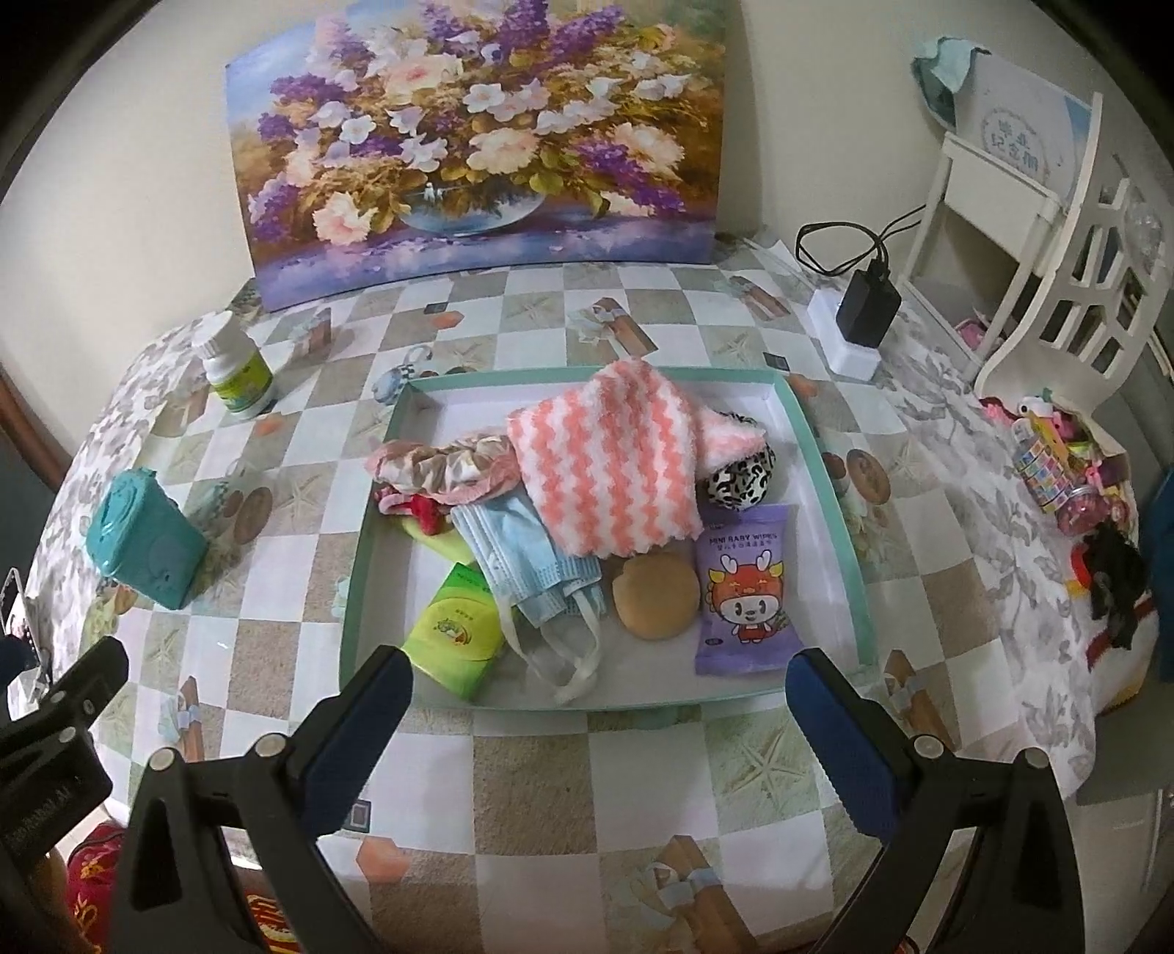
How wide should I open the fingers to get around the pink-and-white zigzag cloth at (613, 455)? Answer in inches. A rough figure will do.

5 inches.

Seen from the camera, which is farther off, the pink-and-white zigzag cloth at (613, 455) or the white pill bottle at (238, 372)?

The white pill bottle.

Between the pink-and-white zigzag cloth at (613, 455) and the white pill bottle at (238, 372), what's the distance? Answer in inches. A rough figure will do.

14 inches.

